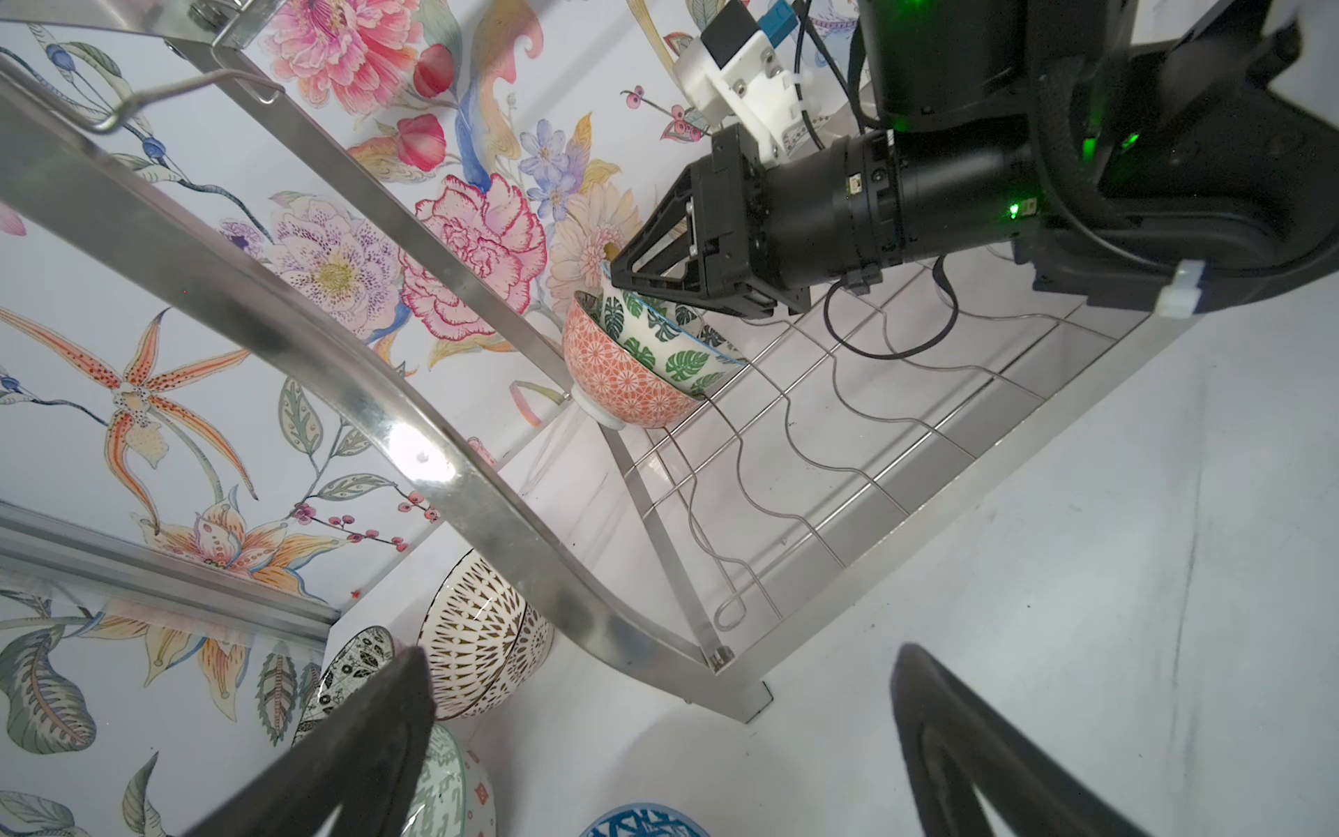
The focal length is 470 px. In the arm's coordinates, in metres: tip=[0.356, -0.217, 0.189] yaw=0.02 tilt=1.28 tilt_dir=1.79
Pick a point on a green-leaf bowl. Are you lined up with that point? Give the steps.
Green-leaf bowl: at (655, 343)
Spot straight below the gripper: (885, 784)
Error right in the image ≈ -0.047 m
Error up in the image ≈ 0.197 m
Image right, in the arm's axes = (cos(yaw), sin(yaw)) = (cos(0.02), sin(0.02)) = (1.000, 0.020)
Image up, in the arm's axes = (-sin(yaw), cos(yaw)) = (-0.020, 1.000)
Move = error right · image right + error up · image up = -0.047 · (1.000, 0.020) + 0.197 · (-0.020, 1.000) = (-0.051, 0.196) m
New position = tip + move = (0.356, -0.217) + (-0.051, 0.196) = (0.305, -0.021) m
Length of the move = √((-0.051)² + 0.196²) = 0.203 m
Lined up (within 0.02 m)? 0.203 ≥ 0.02, so no
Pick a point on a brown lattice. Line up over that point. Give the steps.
Brown lattice: at (478, 637)
Spot straight below the gripper: (885, 784)
Error right in the image ≈ -0.276 m
Error up in the image ≈ 0.105 m
Image right, in the arm's axes = (cos(yaw), sin(yaw)) = (cos(0.02), sin(0.02)) = (1.000, 0.020)
Image up, in the arm's axes = (-sin(yaw), cos(yaw)) = (-0.020, 1.000)
Move = error right · image right + error up · image up = -0.276 · (1.000, 0.020) + 0.105 · (-0.020, 1.000) = (-0.278, 0.099) m
New position = tip + move = (0.356, -0.217) + (-0.278, 0.099) = (0.078, -0.118) m
Length of the move = √((-0.278)² + 0.099²) = 0.295 m
Lined up before the move (within 0.02 m)? 0.295 ≥ 0.02, so no
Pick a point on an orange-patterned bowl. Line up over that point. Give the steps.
Orange-patterned bowl: at (616, 385)
Spot straight below the gripper: (885, 784)
Error right in the image ≈ -0.079 m
Error up in the image ≈ 0.184 m
Image right, in the arm's axes = (cos(yaw), sin(yaw)) = (cos(0.02), sin(0.02)) = (1.000, 0.020)
Image up, in the arm's axes = (-sin(yaw), cos(yaw)) = (-0.020, 1.000)
Move = error right · image right + error up · image up = -0.079 · (1.000, 0.020) + 0.184 · (-0.020, 1.000) = (-0.083, 0.182) m
New position = tip + move = (0.356, -0.217) + (-0.083, 0.182) = (0.273, -0.035) m
Length of the move = √((-0.083)² + 0.182²) = 0.200 m
Lined up before the move (within 0.02 m)? 0.200 ≥ 0.02, so no
